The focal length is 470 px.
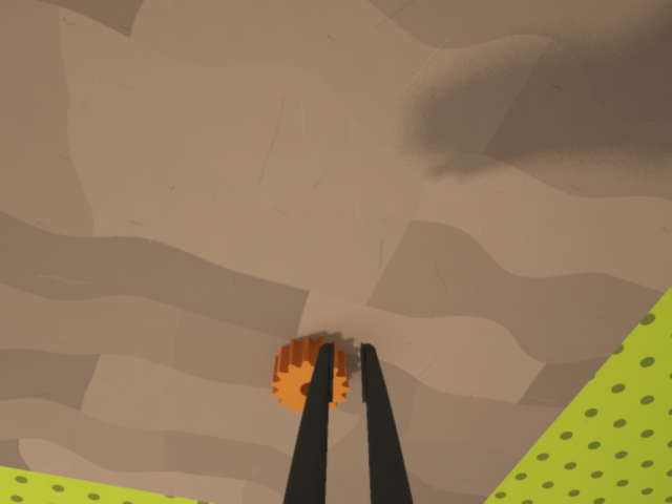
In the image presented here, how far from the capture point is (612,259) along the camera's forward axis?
0.224 meters

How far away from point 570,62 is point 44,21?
192mm

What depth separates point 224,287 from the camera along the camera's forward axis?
227mm

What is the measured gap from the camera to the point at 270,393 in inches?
10.42

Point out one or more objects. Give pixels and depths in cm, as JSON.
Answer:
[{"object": "gear", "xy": [299, 371], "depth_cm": 23.1}]

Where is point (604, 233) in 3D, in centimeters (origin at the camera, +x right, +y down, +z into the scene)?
(12.3, -0.8, 21.6)

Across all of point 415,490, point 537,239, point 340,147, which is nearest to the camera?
point 340,147

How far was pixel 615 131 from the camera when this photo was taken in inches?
7.55

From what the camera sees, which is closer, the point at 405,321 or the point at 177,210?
the point at 177,210

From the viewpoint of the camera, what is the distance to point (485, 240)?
0.711 feet

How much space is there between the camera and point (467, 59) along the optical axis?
0.176 meters

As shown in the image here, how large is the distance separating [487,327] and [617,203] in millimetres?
84

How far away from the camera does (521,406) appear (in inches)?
10.83

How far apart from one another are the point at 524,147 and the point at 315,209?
0.298 ft

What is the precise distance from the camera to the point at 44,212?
0.205 m

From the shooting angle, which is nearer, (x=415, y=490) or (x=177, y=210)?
(x=177, y=210)

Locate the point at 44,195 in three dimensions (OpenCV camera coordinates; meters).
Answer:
(-0.124, -0.024, 0.201)

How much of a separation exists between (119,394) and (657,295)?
11.35 inches
